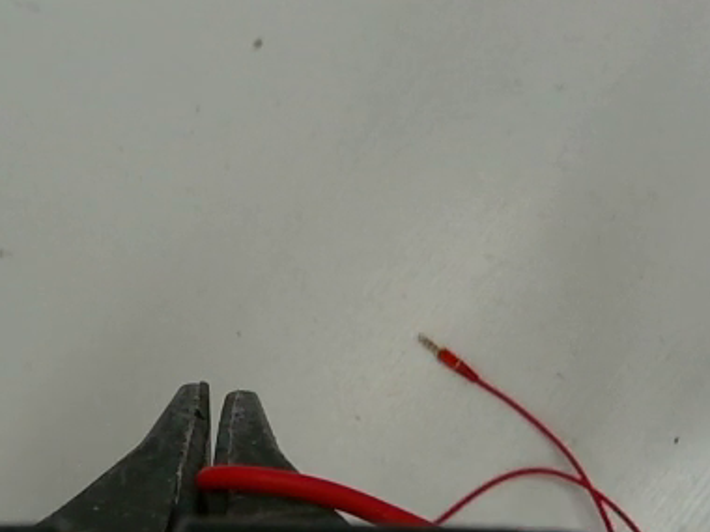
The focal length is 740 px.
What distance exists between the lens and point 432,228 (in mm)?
423

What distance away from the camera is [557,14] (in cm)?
45.5

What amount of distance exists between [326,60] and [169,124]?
0.103 meters

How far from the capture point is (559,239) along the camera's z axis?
418mm

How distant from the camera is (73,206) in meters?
0.438

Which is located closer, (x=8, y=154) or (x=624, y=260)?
(x=624, y=260)

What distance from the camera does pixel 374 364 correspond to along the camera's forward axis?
0.404 m

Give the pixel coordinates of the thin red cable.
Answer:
[299,491]

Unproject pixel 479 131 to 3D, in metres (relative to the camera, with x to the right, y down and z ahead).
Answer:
(0.069, -0.076, 0.438)

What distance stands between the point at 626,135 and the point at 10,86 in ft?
1.236

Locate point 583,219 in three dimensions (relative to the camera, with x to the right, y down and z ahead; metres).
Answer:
(0.122, -0.024, 0.420)

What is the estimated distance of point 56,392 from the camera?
0.407 meters

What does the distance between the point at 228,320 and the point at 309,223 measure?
0.073 metres

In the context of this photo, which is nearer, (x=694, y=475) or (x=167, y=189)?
(x=694, y=475)

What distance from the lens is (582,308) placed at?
0.407m

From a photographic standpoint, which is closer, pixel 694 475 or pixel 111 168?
pixel 694 475

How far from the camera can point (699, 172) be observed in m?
0.425
